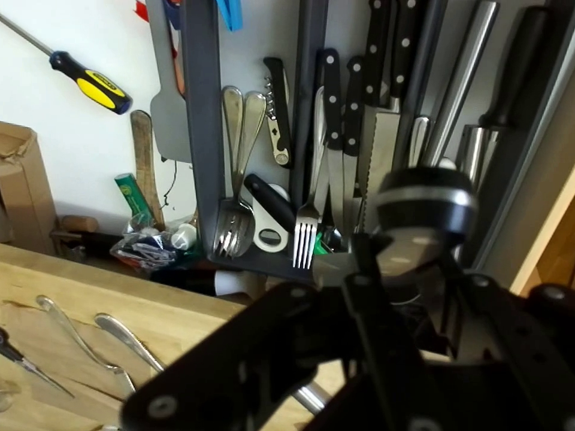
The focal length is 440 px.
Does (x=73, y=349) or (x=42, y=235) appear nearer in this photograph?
(x=73, y=349)

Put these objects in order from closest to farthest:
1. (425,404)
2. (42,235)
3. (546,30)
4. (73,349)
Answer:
1. (425,404)
2. (546,30)
3. (73,349)
4. (42,235)

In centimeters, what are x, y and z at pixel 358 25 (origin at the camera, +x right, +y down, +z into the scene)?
(6.9, -18.3, 42.1)

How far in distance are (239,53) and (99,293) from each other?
28.2 centimetres

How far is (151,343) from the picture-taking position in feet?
1.55

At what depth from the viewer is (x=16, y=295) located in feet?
1.59

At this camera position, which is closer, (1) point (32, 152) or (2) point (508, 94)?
(2) point (508, 94)

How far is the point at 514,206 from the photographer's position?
445mm

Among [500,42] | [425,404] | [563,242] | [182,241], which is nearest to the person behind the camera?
[425,404]

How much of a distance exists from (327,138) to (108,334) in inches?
12.46

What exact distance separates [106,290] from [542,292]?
41.3cm

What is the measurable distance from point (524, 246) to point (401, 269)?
12.71 inches

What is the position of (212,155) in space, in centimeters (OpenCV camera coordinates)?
(-8.7, -7.1, 52.3)

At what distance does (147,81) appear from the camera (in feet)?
1.69

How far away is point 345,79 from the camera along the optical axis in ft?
1.47

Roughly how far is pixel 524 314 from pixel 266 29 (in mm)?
408

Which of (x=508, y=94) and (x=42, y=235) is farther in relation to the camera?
(x=42, y=235)

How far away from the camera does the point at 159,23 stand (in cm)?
46.7

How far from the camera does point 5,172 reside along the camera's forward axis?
1.923ft

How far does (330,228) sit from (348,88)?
0.17 m

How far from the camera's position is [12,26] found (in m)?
0.52

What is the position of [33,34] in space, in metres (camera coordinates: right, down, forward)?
(-0.291, -0.208, 0.523)

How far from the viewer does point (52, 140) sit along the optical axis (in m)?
0.60
